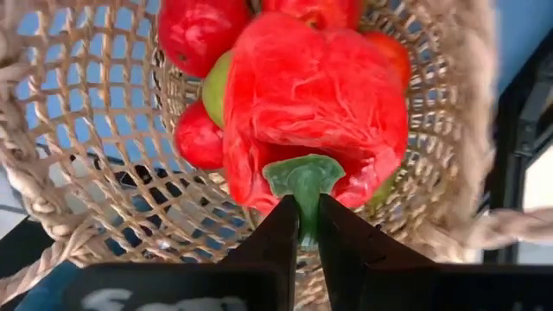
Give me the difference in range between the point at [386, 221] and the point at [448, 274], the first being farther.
0.234 m
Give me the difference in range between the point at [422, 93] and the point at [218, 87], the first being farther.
0.055 m
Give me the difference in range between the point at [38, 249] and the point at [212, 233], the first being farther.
1.589 m
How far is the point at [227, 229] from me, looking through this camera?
0.334 m
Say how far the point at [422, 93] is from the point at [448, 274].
0.270 m
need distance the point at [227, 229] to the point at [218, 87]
0.187 m
